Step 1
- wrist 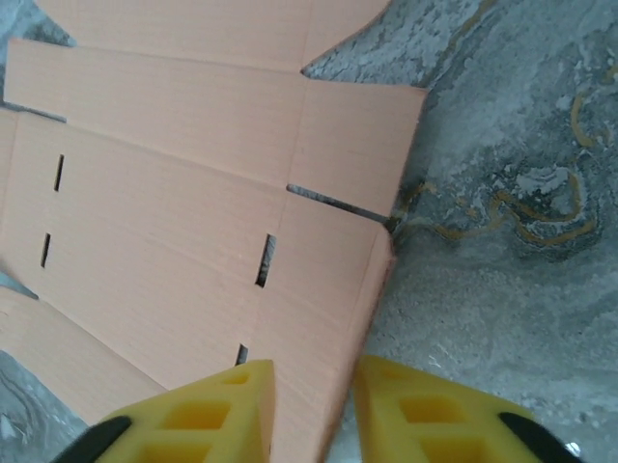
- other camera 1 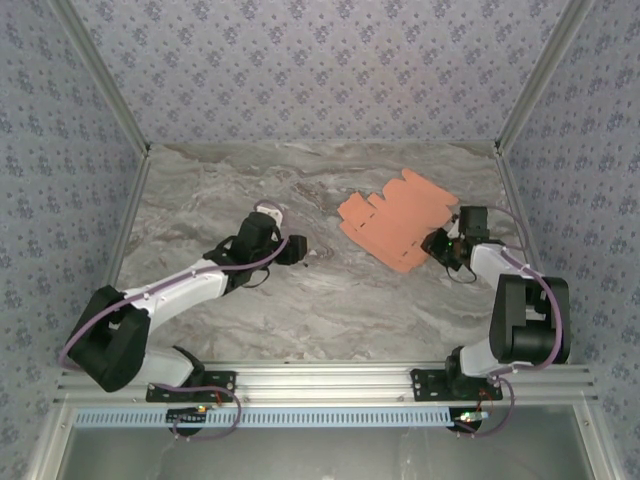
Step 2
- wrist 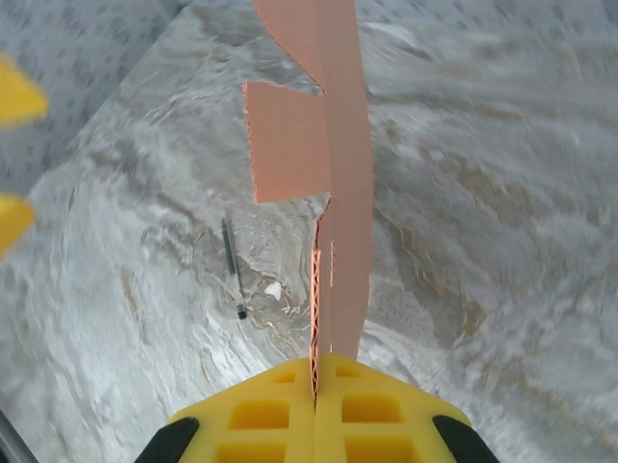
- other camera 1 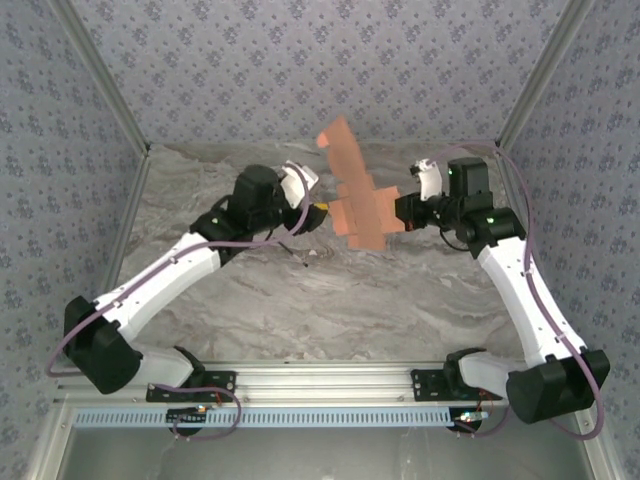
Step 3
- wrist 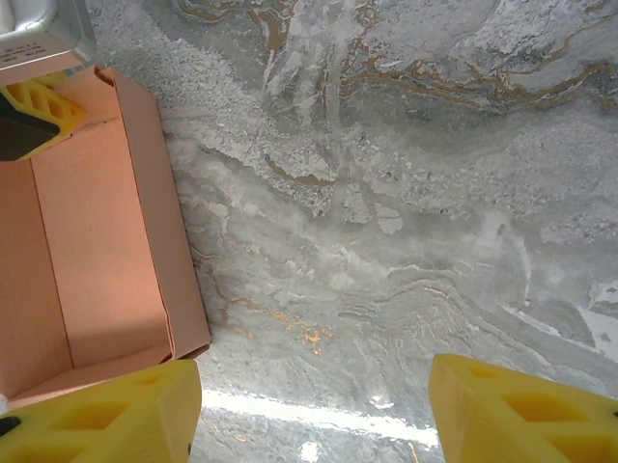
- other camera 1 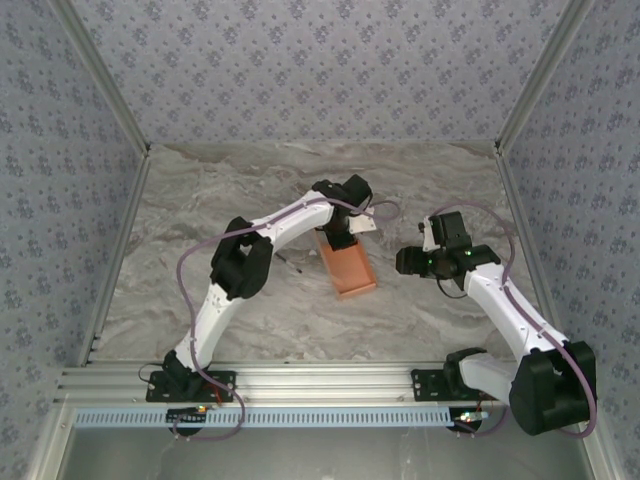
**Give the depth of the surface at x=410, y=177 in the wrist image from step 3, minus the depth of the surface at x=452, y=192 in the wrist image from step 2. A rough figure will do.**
-216mm

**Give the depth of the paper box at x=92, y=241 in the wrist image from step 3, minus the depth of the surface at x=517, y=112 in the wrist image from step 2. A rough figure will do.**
-185mm

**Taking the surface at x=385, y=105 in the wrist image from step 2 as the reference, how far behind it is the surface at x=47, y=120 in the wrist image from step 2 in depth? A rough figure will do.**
210mm

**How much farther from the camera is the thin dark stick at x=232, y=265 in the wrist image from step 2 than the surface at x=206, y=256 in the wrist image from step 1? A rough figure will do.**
279mm

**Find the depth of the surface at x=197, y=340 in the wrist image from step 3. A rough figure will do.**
193mm

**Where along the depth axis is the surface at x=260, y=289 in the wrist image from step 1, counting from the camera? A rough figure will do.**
147mm

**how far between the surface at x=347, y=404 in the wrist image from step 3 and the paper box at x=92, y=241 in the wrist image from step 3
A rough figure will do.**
176mm

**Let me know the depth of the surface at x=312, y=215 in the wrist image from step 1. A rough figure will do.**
132mm

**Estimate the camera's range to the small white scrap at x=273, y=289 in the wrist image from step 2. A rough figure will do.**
415mm

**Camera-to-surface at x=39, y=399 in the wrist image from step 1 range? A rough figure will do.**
247mm

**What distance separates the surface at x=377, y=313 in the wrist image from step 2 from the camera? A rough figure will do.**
368mm

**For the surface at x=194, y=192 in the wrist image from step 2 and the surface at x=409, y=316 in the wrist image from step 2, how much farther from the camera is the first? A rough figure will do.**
165mm

